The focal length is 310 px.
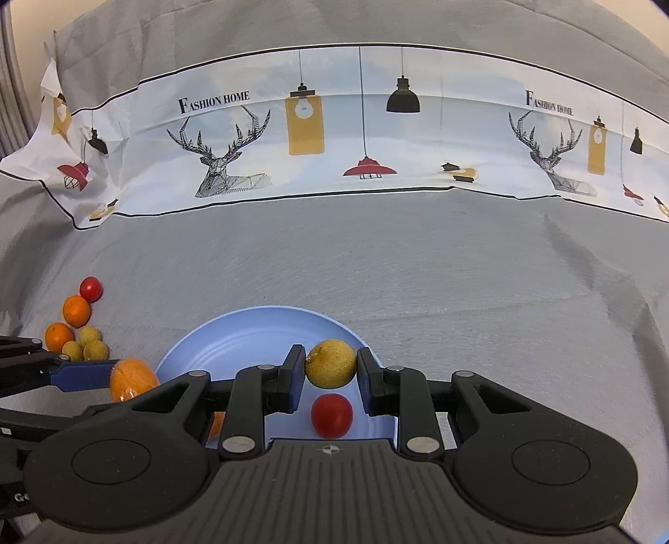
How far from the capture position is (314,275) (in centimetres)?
33.6

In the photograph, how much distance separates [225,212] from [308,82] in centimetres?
26.1

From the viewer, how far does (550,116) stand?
0.435m

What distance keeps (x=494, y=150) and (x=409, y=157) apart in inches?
6.99

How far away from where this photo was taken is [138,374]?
16.2 cm

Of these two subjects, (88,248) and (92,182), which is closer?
(88,248)

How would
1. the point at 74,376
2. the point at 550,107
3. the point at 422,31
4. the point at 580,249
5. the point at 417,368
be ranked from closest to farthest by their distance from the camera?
the point at 74,376, the point at 417,368, the point at 580,249, the point at 422,31, the point at 550,107

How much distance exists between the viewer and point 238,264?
353mm

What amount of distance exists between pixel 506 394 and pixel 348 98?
0.520 meters

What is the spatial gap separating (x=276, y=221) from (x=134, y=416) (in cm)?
36.0

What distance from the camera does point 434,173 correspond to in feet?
1.509

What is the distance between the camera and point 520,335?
0.270 metres

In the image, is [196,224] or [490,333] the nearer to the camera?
[490,333]

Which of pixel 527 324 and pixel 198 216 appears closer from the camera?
pixel 527 324

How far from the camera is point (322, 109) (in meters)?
0.476

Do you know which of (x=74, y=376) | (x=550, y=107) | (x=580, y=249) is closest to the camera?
(x=74, y=376)

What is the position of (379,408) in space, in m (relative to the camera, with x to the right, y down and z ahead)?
(0.016, 0.038, 0.094)

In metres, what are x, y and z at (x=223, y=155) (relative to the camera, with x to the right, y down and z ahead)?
(-0.190, -0.237, 0.513)

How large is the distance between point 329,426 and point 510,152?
1.869ft

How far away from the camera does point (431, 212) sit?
39.6cm

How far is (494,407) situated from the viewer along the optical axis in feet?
0.251

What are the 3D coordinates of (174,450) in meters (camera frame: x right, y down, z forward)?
(-0.032, 0.034, 0.053)

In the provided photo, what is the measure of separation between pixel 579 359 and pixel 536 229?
0.655 ft
